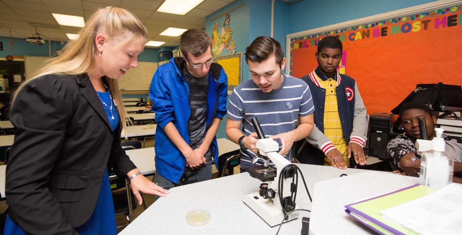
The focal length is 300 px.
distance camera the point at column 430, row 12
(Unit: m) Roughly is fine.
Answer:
2.6
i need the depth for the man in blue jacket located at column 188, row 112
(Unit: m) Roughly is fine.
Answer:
1.7
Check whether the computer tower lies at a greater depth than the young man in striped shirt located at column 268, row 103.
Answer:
Yes
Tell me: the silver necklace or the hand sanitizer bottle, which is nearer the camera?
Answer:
hand sanitizer bottle
